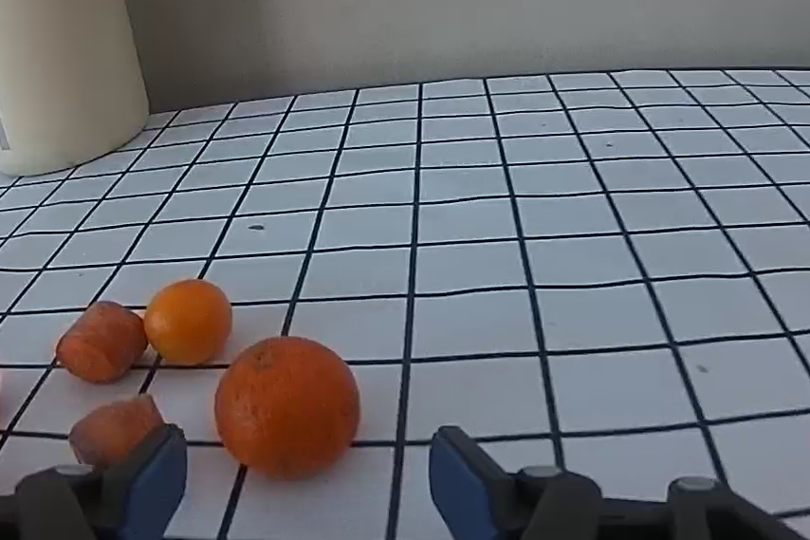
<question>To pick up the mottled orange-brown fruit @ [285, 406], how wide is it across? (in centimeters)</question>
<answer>About 4.2 cm.</answer>
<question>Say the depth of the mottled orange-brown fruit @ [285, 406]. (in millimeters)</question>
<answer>About 193 mm.</answer>
